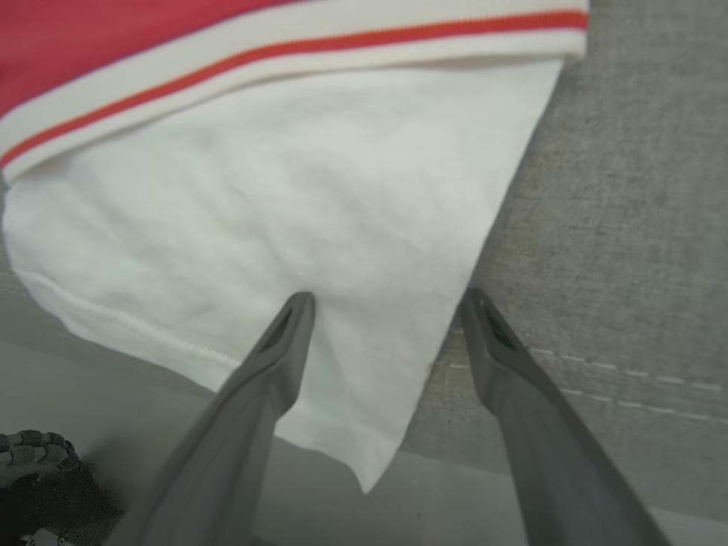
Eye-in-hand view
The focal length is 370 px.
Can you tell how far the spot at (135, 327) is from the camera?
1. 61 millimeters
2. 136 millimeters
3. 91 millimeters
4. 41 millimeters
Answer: 2. 136 millimeters
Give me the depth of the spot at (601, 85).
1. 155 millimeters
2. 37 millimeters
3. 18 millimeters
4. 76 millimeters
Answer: 4. 76 millimeters
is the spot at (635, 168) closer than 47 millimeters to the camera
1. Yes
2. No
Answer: 2. No
